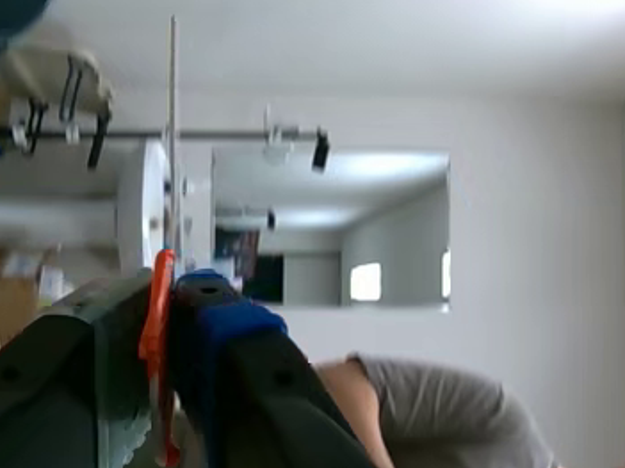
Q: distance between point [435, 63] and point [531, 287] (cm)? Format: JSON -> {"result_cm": 89}
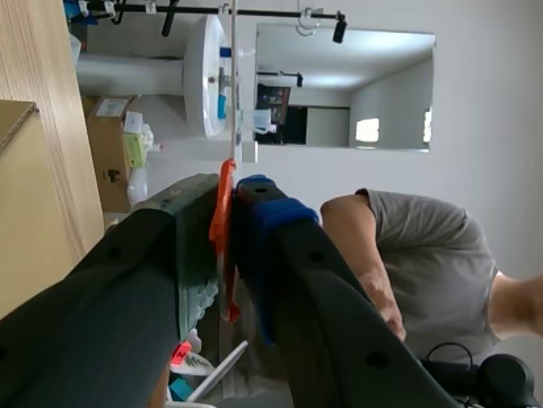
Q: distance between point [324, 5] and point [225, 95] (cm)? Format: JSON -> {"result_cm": 63}
